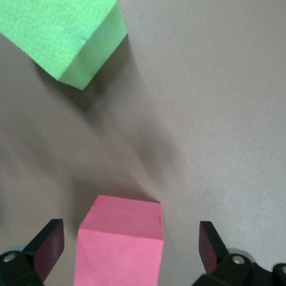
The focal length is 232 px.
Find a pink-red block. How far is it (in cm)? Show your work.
Position in the image: (121, 241)
Endpoints: (78, 239), (163, 246)
Size in the image = √((163 - 78)² + (246 - 239)²) = 85 px
Physical size ≈ 5.5 cm
Depth = focal length · physical size / size in the image = 232 · 5.5 / 85 = 15.0 cm
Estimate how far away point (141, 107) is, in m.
0.20
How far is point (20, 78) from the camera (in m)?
0.20
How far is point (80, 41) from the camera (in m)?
0.14
